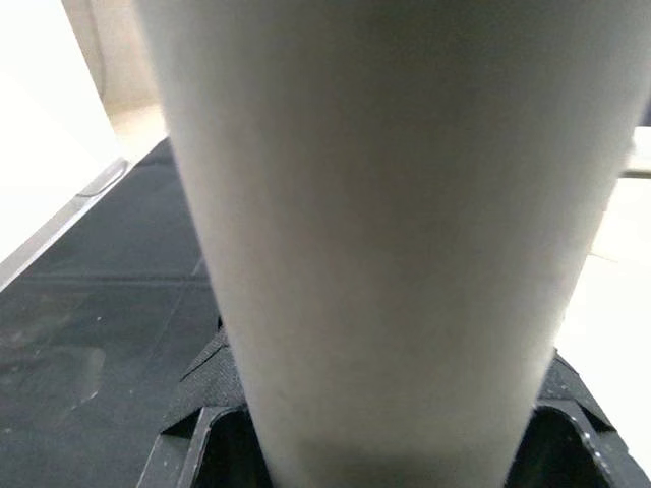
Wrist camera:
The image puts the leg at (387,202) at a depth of 4 cm.
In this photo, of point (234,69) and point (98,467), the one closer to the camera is point (234,69).
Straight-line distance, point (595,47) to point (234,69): 3 cm.
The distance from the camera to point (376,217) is 4 cm.
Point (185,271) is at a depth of 34 cm.
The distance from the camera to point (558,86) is 4 cm.
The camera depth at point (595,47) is 4 cm.
